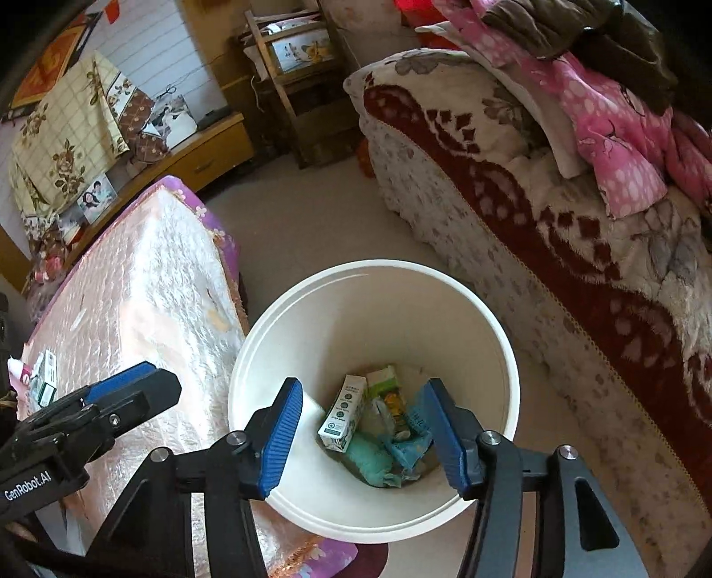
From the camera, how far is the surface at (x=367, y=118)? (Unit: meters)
Roughly 0.554 meters.
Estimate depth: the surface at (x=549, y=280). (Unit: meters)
Roughly 0.276 meters.
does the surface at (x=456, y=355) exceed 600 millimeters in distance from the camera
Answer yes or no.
no
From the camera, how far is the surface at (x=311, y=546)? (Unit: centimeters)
That's 26.9 centimeters.
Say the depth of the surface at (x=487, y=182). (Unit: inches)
Depth: 12.3 inches.
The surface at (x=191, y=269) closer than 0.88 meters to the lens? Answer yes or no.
yes
